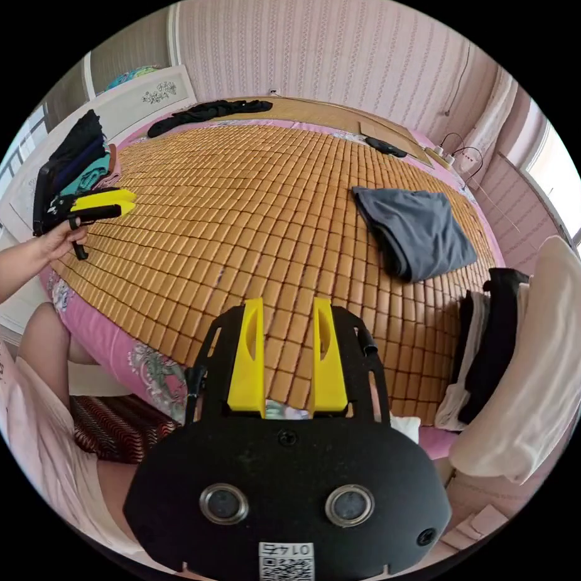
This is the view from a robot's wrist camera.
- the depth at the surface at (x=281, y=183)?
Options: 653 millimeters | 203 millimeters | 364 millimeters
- 364 millimeters
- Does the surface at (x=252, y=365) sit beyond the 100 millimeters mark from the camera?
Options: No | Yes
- No
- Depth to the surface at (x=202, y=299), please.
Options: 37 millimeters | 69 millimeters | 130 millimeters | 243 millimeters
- 243 millimeters
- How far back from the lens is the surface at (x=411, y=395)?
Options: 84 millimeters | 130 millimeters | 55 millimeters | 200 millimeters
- 200 millimeters
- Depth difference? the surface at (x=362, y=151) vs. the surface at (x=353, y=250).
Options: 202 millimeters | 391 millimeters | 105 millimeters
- 202 millimeters
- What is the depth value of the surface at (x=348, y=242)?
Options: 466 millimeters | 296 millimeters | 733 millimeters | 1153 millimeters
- 296 millimeters
